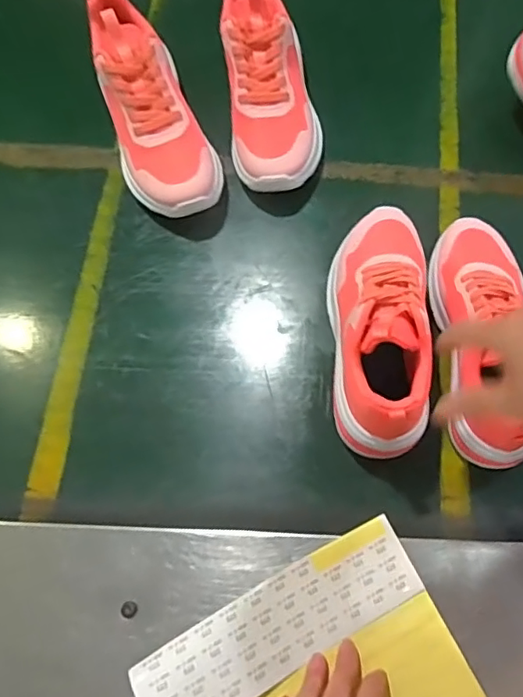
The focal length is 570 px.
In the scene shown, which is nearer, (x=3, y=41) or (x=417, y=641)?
(x=417, y=641)

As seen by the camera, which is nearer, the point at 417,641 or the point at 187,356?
the point at 417,641

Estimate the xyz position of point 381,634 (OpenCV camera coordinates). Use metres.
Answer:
(0.090, 0.212, 0.400)

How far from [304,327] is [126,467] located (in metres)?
0.197

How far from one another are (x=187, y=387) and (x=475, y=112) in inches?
43.81

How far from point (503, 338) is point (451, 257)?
8.55 inches

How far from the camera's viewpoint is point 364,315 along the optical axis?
43.5 centimetres

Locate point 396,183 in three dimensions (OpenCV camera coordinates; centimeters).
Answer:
(14.6, -17.2, 58.4)

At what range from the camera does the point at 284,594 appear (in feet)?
1.376

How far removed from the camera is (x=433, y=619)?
0.397 meters

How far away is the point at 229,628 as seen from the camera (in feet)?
1.356

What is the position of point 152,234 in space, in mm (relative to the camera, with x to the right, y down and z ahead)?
(-100, -111, 597)

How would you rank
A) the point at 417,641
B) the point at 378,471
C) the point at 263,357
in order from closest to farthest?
the point at 417,641 < the point at 378,471 < the point at 263,357

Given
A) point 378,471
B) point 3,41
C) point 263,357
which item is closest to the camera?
point 378,471

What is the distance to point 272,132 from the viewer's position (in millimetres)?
571

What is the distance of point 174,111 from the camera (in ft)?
1.854

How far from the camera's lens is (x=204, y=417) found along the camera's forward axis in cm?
51.9

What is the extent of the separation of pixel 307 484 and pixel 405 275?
0.197 m

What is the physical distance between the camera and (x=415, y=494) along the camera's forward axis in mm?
462

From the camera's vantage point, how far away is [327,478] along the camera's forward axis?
1.579ft

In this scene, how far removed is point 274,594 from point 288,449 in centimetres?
12.3

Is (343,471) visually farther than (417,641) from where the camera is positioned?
Yes

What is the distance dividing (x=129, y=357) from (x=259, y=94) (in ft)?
0.917
